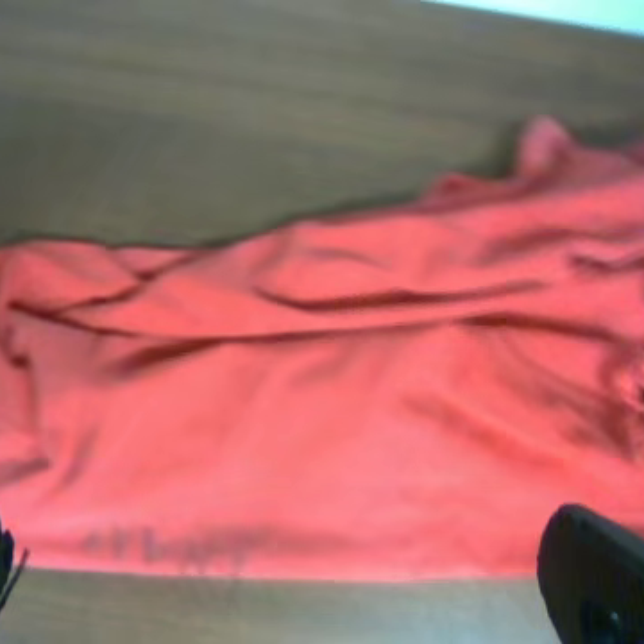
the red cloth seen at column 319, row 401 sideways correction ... 1.1 inches to the right
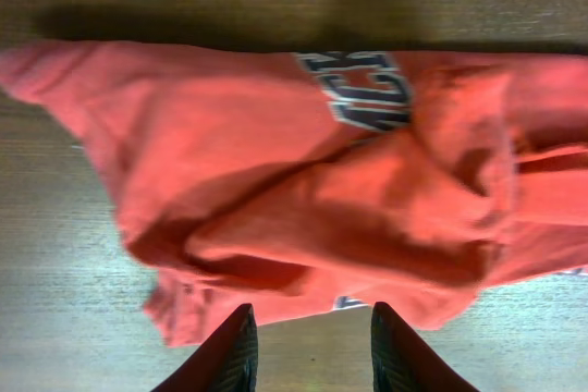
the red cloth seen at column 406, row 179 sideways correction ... 1.7 inches to the right
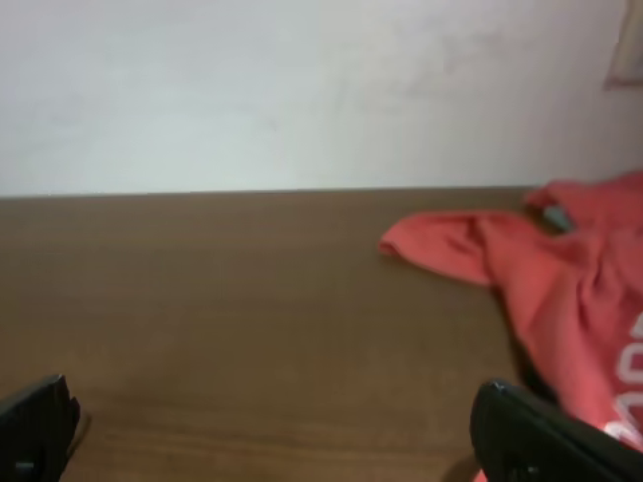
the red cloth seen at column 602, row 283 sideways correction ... 10.3 inches to the right
